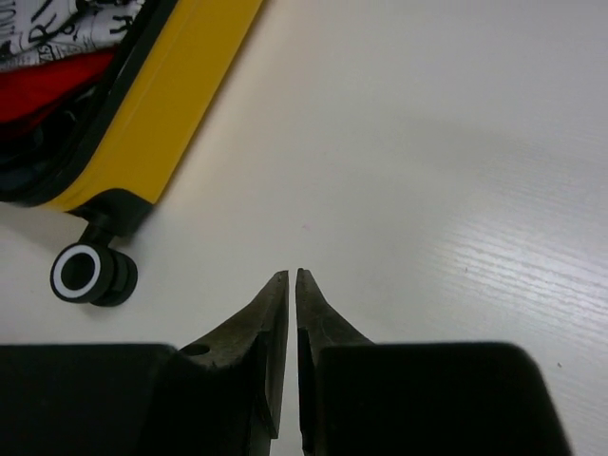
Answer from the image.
[request] How far should I advance the hand so its fingertips are level with the luggage @ (166, 104) (centimeters)?
[reply] 21.6cm
[request] Left or right of the claw is the luggage @ (166, 104)?
[reply] Left
